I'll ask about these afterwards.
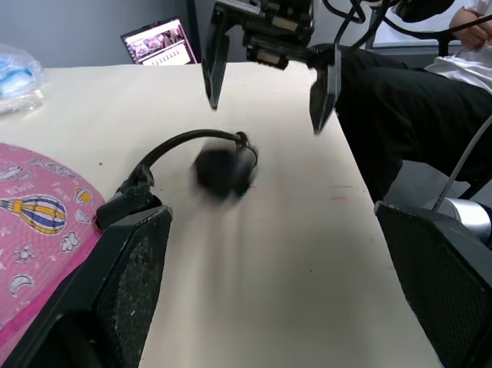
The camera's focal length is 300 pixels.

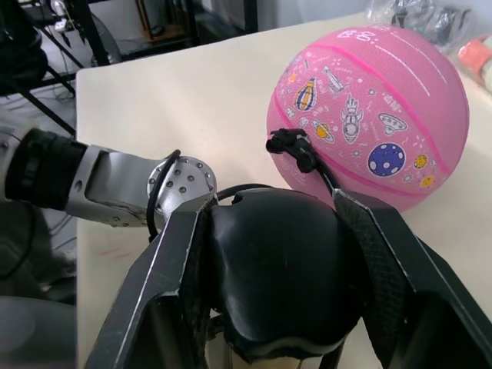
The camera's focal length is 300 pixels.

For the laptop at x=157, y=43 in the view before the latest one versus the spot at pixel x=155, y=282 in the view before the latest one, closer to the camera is the spot at pixel x=155, y=282 in the view before the latest one.
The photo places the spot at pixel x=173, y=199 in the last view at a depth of 9.2 inches.
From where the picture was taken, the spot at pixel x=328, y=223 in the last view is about 3.1 inches away.
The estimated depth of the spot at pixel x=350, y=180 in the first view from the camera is 14.0 inches.
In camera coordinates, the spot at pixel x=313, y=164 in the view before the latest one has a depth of 15.0 inches.
